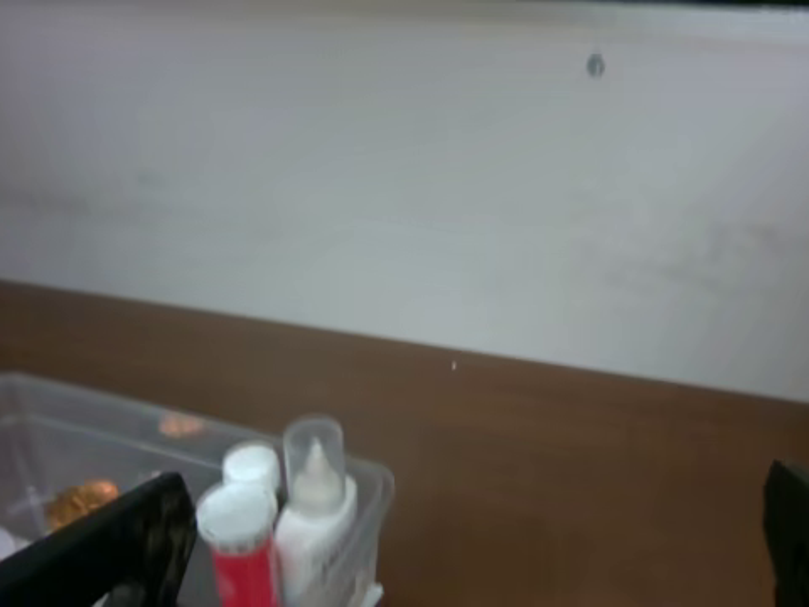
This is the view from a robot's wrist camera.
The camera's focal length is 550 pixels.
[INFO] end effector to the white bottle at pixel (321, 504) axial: 5.7 in
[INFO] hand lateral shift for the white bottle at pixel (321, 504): left: 2.9 in
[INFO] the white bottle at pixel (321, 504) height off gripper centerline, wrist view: down: 5.8 in
